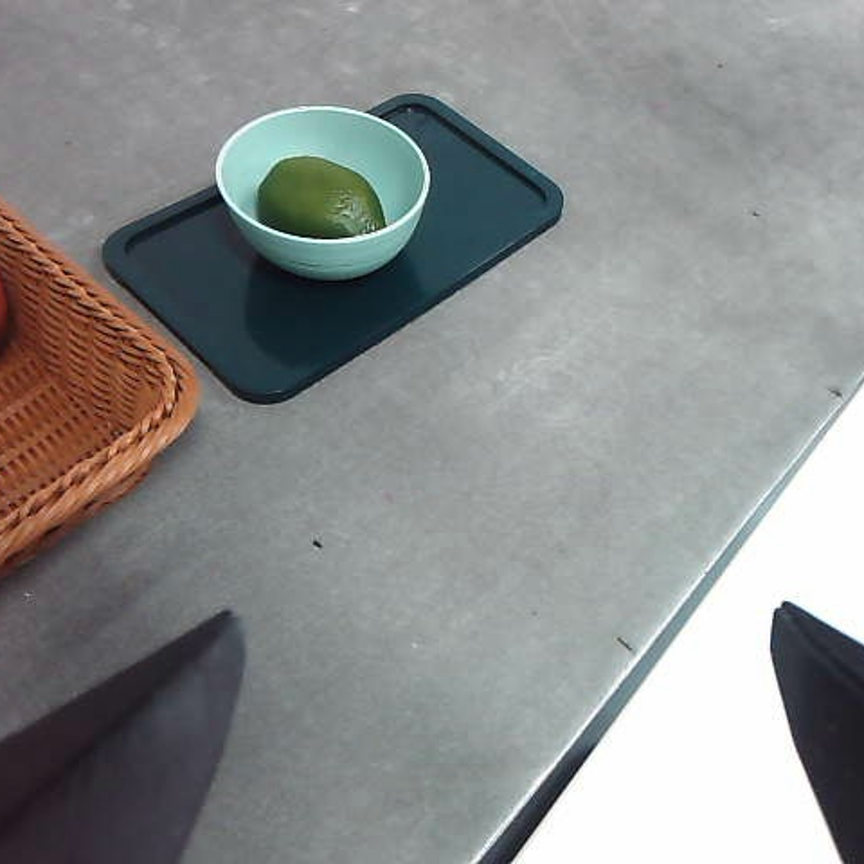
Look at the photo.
Q: If grasping right here misses the avocado, should the retry be further to the left or right in the camera view?
A: left
Q: Viewed in portrait after an anticlockwise quarter-turn, does the tray @ (270,332) lie toward the bottom or top?
A: bottom
Q: Which way, right or left, would I slide the gripper in a photo edit to move it away from the avocado?
A: right
